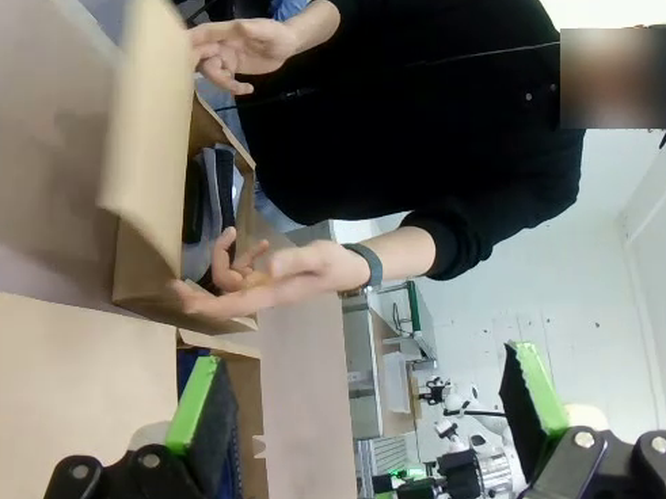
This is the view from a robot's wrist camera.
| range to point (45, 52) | 0.400 metres. |
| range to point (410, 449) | 2.705 metres. |
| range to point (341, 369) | 1.216 metres. |
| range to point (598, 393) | 3.272 metres. |
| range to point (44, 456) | 0.279 metres. |
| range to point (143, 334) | 0.395 metres. |
